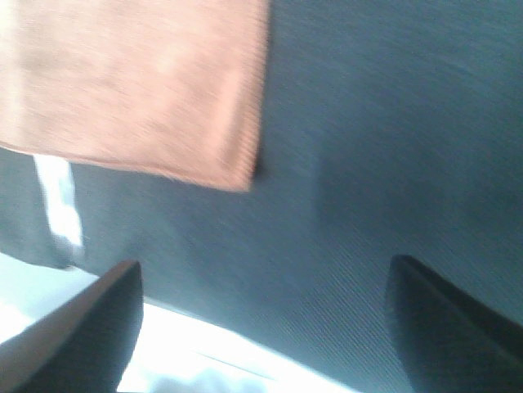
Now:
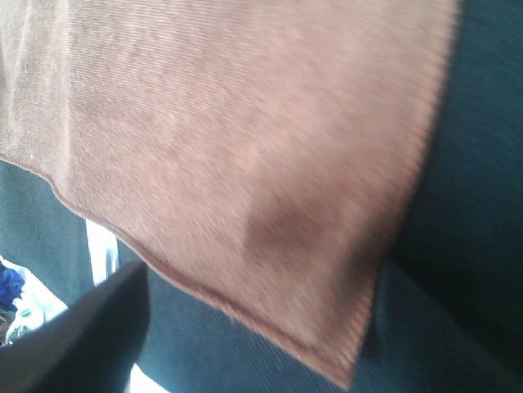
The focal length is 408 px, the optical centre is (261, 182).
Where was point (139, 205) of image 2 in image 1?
[86, 128]
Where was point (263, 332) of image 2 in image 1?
[192, 180]
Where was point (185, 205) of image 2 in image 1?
[124, 114]
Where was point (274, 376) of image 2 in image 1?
[203, 209]
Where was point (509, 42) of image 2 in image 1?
out of view
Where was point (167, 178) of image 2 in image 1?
[107, 100]
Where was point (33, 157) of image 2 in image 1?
out of view
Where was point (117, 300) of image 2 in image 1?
on the gripper
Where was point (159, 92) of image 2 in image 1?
[93, 38]
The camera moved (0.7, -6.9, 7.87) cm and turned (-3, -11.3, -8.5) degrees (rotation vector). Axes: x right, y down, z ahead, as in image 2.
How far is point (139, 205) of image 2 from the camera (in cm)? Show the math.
Same point in image 1: (86, 128)
Lens distortion: small
With the camera's turn undone = (86, 128) rotated by (3, 11.3, 8.5) degrees = (184, 92)
Shift in y = 92 − 205 = -113 px
Pixels from centre = 92 − 182 = -90 px
Depth = (focal length × move down − pixels from centre × move ahead) ÷ shift = (408 × (-6.9) − (-90) × 7.87) ÷ (-113) = (-2815.2 − (-708.3)) ÷ (-113) = -2106.9 ÷ (-113) = 18.6 cm
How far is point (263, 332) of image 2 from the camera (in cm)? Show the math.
Same point in image 1: (192, 180)
Lens distortion: small
With the camera's turn undone = (192, 180) rotated by (3, 11.3, 8.5) degrees = (275, 155)
Shift in y = 155 − 332 = -177 px
Pixels from centre = 155 − 182 = -27 px
Depth = (focal length × move down − pixels from centre × move ahead) ÷ shift = (408 × (-6.9) − (-27) × 7.87) ÷ (-177) = (-2815.2 − (-212.49)) ÷ (-177) = -2602.71 ÷ (-177) = 14.7 cm
